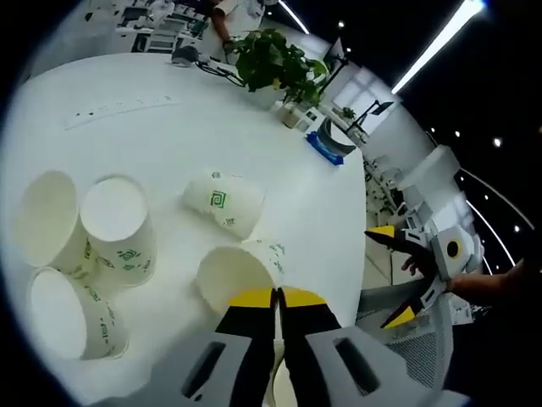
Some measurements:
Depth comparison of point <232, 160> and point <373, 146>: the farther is point <373, 146>.
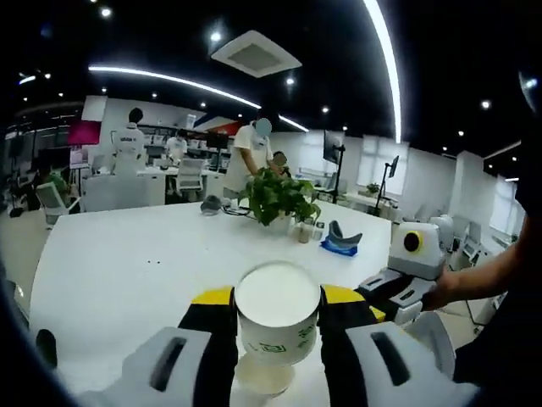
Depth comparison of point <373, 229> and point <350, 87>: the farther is point <350, 87>.
